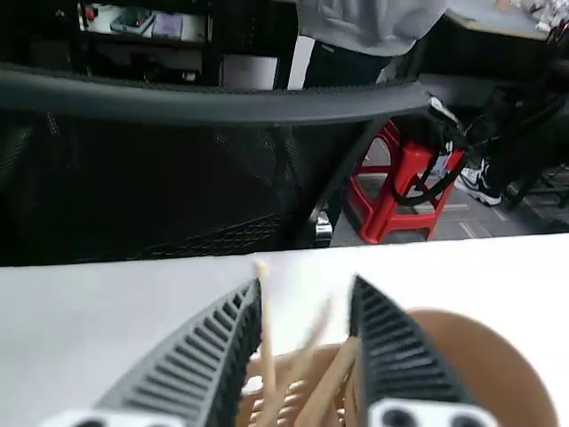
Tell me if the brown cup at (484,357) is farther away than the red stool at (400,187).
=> No
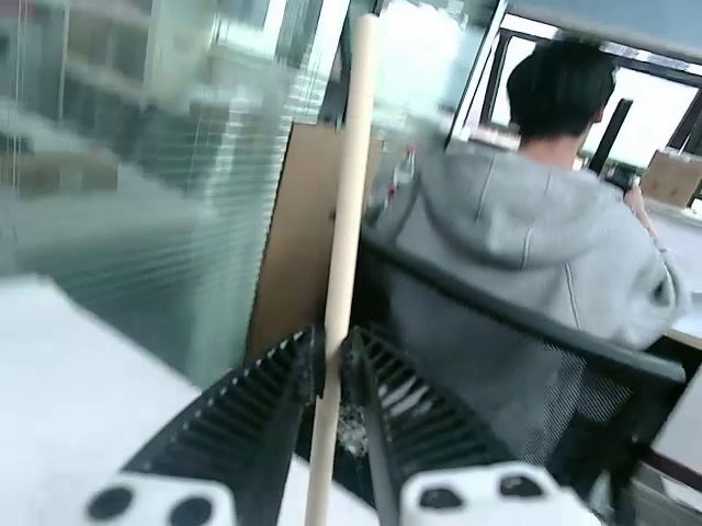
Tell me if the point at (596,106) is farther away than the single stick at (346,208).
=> Yes
